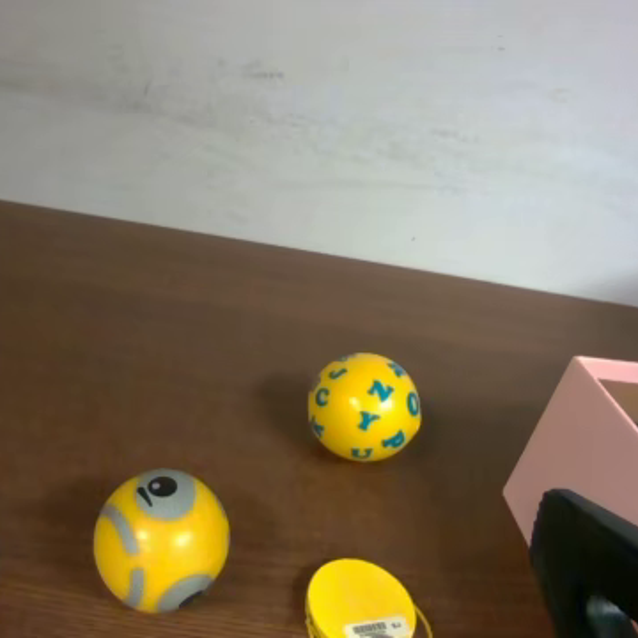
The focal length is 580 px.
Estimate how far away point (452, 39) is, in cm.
52.0
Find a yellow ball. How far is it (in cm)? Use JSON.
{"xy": [163, 521], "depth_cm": 22.7}
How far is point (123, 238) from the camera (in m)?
0.58
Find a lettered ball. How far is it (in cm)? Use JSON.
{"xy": [364, 401], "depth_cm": 31.9}
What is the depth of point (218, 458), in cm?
34.0
